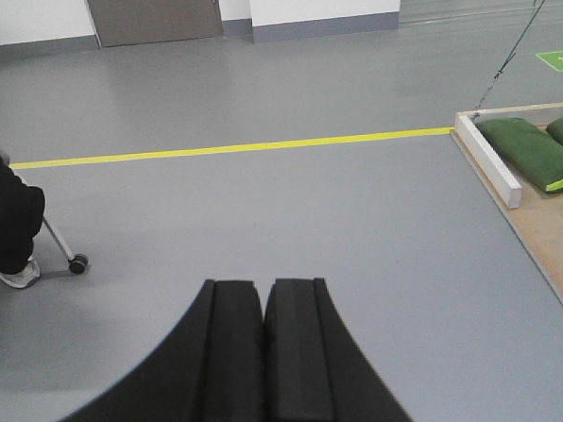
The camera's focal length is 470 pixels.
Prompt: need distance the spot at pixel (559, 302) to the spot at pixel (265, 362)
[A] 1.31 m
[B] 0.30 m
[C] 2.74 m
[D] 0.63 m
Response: A

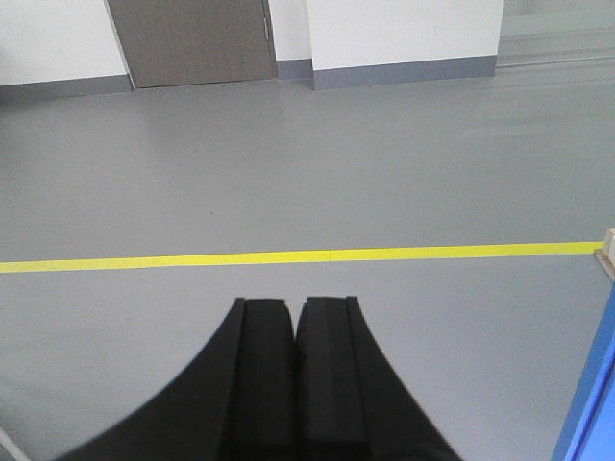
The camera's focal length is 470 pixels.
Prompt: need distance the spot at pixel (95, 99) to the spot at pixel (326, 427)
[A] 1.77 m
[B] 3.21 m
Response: B

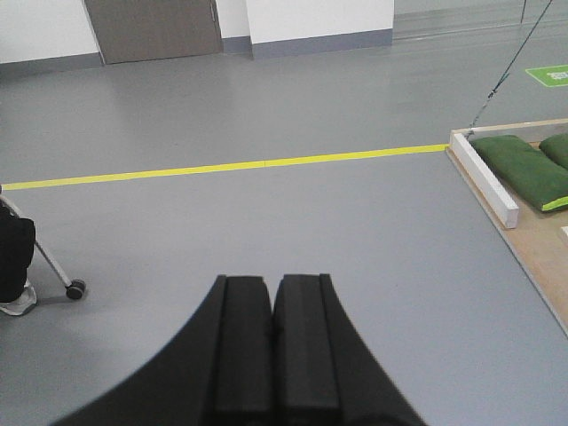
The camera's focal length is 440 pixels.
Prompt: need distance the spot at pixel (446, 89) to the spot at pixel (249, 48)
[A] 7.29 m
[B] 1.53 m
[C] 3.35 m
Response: B

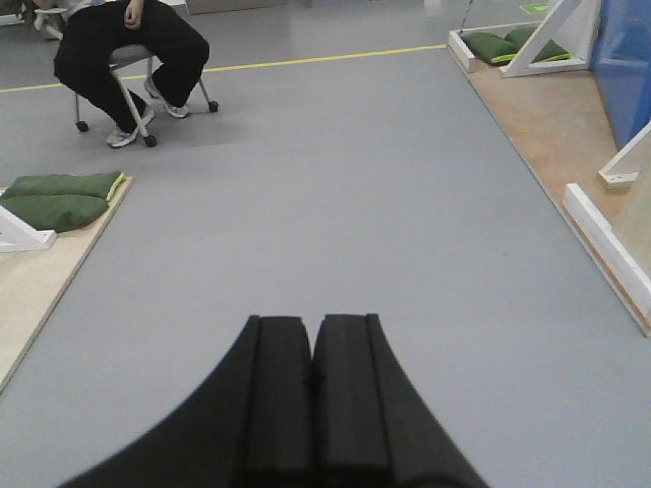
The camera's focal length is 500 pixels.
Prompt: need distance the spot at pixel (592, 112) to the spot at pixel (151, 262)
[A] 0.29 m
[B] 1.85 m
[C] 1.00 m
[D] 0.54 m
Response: B

